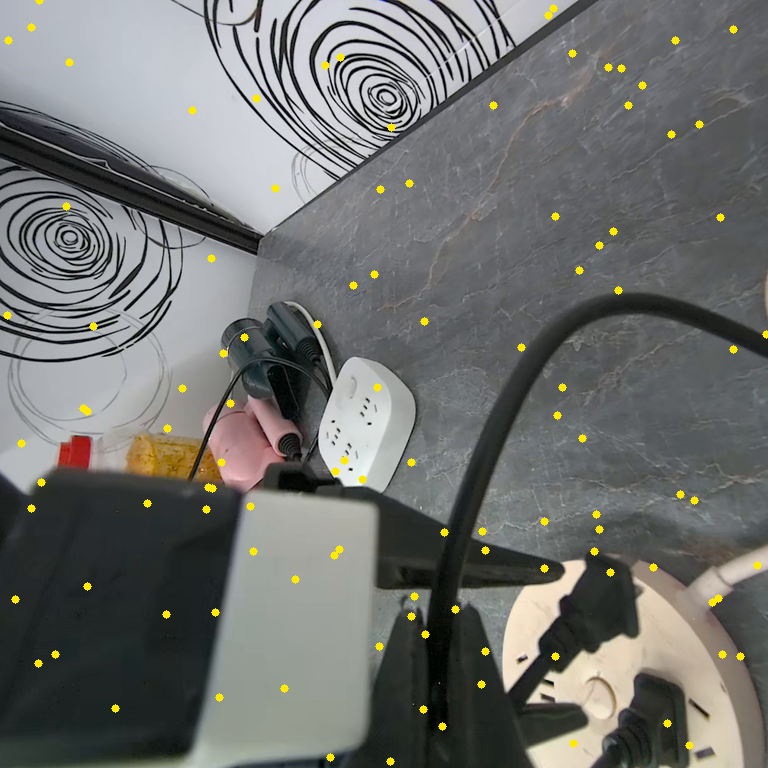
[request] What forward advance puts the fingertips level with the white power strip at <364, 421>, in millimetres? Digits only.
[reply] 249
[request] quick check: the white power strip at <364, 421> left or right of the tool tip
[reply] left
